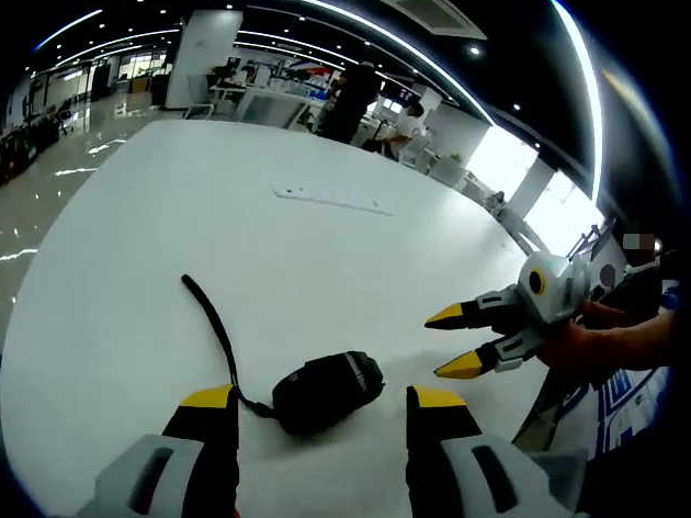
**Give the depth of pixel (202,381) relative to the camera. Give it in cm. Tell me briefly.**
The estimated depth of pixel (202,381) from the camera is 16.3 centimeters.

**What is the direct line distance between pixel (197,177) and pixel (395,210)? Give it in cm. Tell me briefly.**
Between pixel (197,177) and pixel (395,210), the distance is 46.3 centimeters.

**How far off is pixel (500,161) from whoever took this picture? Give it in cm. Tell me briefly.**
The distance from the camera to pixel (500,161) is 412.1 centimeters.

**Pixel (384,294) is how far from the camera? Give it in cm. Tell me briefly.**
From where the picture was taken, pixel (384,294) is about 34.0 centimeters away.

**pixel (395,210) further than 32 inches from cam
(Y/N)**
N.

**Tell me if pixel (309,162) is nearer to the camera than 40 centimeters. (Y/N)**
N.

